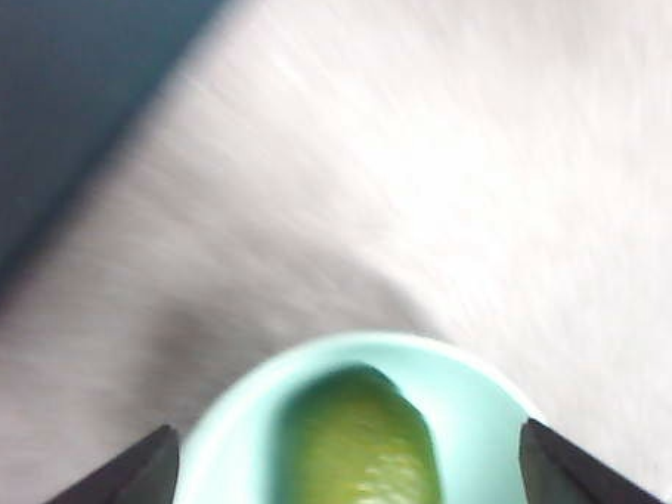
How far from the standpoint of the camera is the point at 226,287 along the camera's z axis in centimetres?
24.8

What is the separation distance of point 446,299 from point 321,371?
0.066 meters

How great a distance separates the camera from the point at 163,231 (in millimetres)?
247

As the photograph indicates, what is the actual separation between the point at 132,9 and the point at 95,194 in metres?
0.069

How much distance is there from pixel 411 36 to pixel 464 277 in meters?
0.097

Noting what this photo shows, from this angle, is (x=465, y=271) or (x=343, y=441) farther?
(x=465, y=271)

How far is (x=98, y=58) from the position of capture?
0.247 meters

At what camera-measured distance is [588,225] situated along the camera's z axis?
27.1cm

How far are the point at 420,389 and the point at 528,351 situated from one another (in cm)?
5.3

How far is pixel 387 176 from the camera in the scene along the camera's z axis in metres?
0.261

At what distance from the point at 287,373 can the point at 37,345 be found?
9.1cm

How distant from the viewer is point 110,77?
0.247m

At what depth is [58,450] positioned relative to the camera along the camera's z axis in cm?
23.4

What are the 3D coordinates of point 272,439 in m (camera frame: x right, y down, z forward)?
(-0.022, 0.065, 0.231)

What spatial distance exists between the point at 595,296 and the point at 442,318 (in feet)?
0.212

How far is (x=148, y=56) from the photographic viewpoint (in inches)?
9.81

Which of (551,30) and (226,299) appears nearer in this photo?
(226,299)

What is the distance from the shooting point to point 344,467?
20.1cm

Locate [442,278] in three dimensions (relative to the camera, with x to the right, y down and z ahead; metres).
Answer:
(0.042, 0.010, 0.260)

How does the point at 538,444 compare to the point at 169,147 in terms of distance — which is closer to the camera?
the point at 538,444

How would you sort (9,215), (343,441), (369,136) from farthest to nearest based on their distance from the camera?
(369,136)
(9,215)
(343,441)

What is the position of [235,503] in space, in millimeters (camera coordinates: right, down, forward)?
(-35, 88, 232)

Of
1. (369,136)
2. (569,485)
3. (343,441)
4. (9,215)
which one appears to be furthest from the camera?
(369,136)
